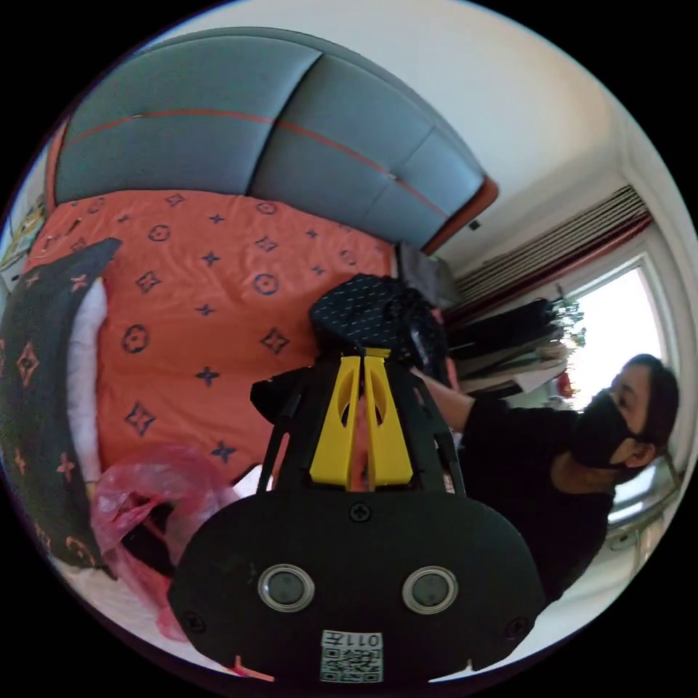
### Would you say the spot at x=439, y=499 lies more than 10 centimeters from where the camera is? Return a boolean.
false

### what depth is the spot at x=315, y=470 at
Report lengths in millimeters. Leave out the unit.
63

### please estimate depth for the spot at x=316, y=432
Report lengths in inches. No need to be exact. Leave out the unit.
3

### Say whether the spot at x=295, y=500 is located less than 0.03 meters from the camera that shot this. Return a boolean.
false

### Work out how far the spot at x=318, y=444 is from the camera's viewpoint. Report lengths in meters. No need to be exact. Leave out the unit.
0.07

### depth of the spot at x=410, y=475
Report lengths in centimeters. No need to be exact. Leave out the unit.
6

